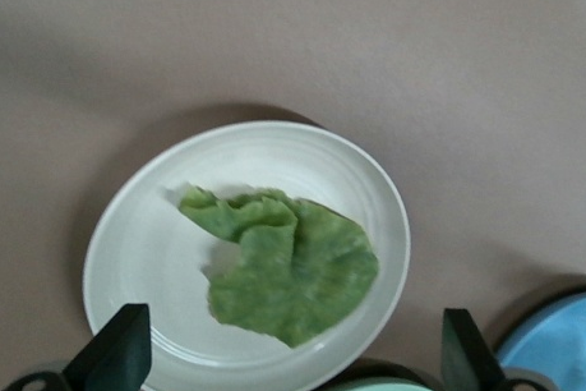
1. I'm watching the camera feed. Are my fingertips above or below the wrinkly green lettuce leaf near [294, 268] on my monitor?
The fingertips appear below the wrinkly green lettuce leaf near [294, 268] in the photo.
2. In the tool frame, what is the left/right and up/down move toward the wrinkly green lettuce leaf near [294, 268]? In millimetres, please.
You'd move 12 millimetres left and 30 millimetres down.
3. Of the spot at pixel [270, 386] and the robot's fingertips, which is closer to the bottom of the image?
The spot at pixel [270, 386] is closer to the bottom edge than the robot's fingertips.
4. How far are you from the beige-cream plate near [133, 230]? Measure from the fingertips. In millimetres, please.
151 millimetres.
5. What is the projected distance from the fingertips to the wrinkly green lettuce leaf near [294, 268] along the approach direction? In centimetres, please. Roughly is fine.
15 centimetres.
